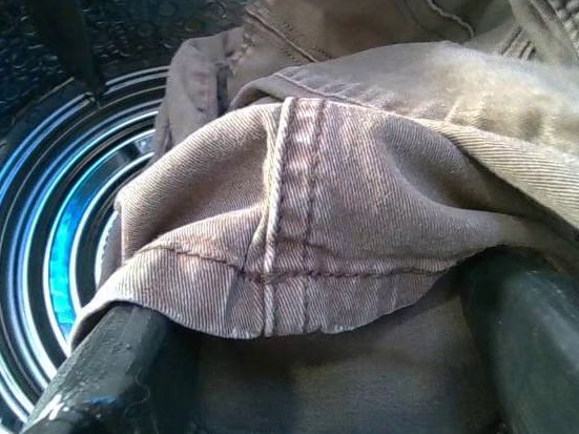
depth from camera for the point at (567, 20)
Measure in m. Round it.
Depth: 0.10 metres.

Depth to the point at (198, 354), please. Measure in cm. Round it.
It's 8 centimetres away.

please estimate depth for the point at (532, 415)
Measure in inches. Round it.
I'd estimate 3 inches.

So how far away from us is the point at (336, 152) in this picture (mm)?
Maybe 73 millimetres.

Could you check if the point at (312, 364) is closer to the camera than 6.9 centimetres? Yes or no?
No.

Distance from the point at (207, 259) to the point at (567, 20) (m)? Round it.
Straight line: 0.10 metres.

